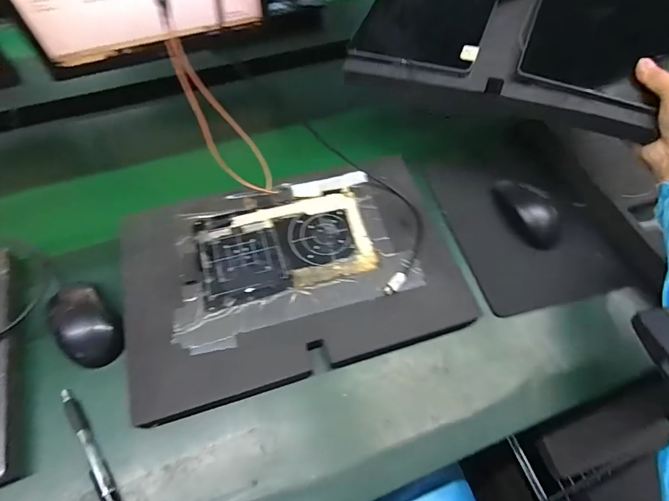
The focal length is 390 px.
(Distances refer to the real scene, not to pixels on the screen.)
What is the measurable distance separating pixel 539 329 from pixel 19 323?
0.594m

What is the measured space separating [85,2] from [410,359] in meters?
0.656

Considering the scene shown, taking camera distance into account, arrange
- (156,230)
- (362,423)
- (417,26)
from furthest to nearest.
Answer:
(417,26)
(156,230)
(362,423)

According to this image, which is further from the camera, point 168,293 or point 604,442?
point 604,442

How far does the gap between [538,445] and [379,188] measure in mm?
419

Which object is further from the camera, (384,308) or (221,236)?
(221,236)

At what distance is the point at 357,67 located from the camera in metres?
0.511

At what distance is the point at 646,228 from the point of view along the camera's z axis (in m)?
0.488

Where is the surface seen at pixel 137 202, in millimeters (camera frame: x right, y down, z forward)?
(-329, -81, 644)

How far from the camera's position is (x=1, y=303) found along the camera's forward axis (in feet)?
1.445

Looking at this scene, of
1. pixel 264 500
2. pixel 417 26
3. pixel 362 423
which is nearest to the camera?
pixel 264 500

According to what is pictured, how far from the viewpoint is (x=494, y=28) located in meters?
0.499

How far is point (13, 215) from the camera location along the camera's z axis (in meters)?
0.573

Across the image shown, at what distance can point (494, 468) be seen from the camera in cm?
78.9

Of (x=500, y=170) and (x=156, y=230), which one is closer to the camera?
(x=156, y=230)

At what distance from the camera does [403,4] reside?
1.839 ft

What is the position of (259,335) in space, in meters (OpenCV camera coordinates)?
(-0.082, 0.093, 0.421)

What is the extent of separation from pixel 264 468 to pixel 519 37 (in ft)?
1.913

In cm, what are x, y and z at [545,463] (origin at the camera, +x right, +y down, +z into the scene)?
(28.8, 29.1, 52.6)

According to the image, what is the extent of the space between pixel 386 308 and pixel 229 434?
0.213 meters

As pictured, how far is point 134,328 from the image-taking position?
1.355 feet

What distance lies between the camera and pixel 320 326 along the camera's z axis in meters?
0.430

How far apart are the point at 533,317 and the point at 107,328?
1.654 feet
